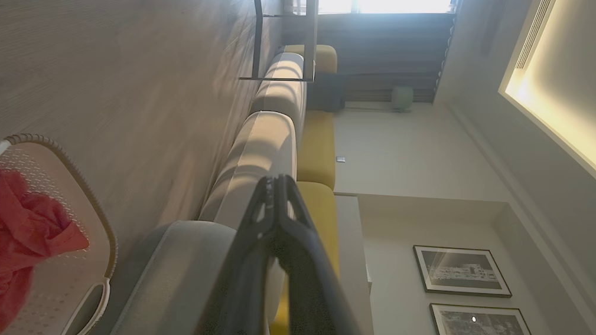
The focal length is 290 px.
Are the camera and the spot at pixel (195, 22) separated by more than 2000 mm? No.
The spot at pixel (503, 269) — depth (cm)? The estimated depth of the spot at pixel (503, 269) from the camera is 269.0 cm.
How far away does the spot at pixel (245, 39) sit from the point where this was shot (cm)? Along the camera's viewing axis, the spot at pixel (245, 39) is 182.2 cm out.
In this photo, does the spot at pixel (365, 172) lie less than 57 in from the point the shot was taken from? No.
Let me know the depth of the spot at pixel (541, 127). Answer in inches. The z-distance from the camera to the spot at pixel (541, 127) is 102.4 in.
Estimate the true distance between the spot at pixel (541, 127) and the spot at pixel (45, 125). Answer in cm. As the crow flies, the spot at pixel (541, 127) to the spot at pixel (45, 125) is 339.7 cm.
